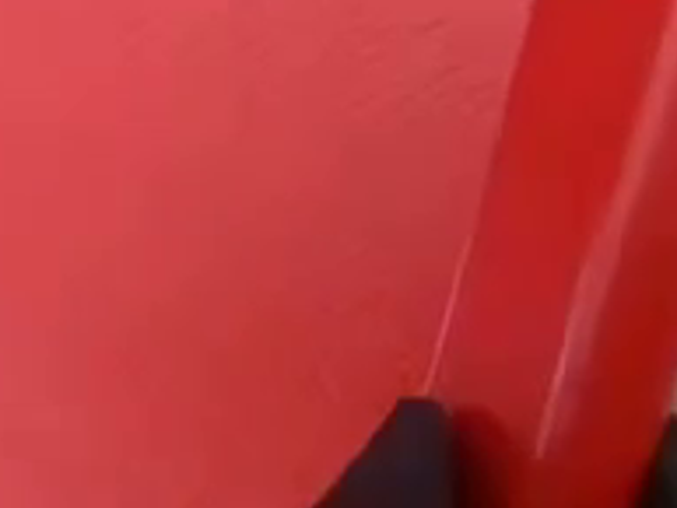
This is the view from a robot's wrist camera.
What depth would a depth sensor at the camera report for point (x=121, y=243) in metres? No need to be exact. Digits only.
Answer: 0.12
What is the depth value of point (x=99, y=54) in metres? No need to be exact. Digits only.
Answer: 0.12
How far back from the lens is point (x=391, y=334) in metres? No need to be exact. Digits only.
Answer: 0.12
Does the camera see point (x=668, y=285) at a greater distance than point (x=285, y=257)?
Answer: no
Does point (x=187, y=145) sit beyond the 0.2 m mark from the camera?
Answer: no
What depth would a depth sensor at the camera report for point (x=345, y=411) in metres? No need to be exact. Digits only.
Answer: 0.12
